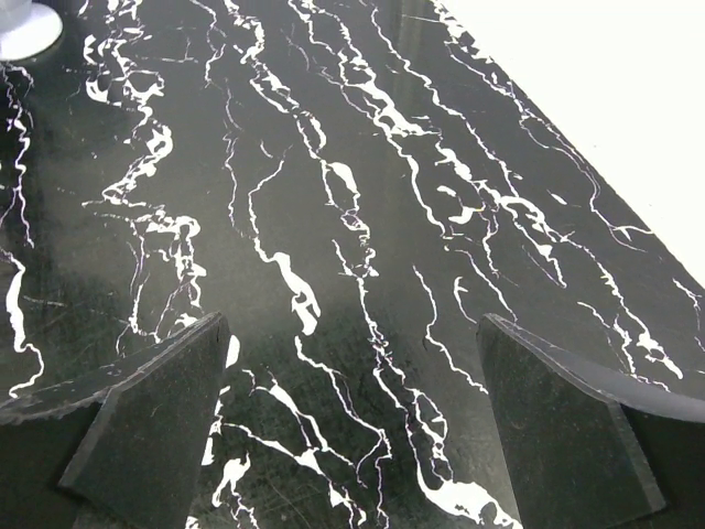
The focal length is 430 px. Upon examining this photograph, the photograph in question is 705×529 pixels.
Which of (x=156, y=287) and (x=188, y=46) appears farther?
(x=188, y=46)

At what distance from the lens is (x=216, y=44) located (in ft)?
1.086

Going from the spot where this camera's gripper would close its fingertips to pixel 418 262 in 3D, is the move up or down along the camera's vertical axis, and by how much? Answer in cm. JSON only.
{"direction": "up", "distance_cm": 2.3}

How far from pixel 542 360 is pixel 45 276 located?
260 mm

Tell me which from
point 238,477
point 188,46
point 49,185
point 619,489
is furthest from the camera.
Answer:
point 188,46

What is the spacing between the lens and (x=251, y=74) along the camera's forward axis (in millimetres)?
316

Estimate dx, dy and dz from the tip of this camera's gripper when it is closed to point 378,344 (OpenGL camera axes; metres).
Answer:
(0.013, -0.019, -0.074)

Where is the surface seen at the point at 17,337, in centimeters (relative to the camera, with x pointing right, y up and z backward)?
(-17.8, -3.6, -22.3)

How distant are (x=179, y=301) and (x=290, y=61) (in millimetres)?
201

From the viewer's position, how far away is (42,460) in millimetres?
61

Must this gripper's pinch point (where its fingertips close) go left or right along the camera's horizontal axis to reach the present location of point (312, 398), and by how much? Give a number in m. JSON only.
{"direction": "left", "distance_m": 0.020}

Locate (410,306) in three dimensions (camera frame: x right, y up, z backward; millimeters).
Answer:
(29, -20, -233)

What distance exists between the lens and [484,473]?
0.642 ft

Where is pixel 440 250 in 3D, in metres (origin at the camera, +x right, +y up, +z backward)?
(0.048, 0.011, -0.249)

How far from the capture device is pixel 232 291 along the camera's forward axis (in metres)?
0.236

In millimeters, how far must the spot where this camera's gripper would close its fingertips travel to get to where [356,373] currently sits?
75

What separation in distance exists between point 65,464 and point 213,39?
13.68 inches

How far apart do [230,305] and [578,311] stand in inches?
7.42

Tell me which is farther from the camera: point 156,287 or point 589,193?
point 589,193

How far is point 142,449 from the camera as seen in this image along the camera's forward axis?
0.294 ft

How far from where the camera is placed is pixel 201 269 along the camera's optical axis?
0.242 meters

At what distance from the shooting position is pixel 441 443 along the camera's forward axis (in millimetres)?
202

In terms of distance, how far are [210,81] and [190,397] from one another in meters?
0.270

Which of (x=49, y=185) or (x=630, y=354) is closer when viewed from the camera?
(x=630, y=354)

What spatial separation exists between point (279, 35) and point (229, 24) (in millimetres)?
43

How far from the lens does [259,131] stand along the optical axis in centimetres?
29.0

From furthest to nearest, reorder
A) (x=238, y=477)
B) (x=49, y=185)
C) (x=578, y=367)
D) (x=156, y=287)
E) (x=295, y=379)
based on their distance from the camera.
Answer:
(x=49, y=185), (x=156, y=287), (x=295, y=379), (x=238, y=477), (x=578, y=367)
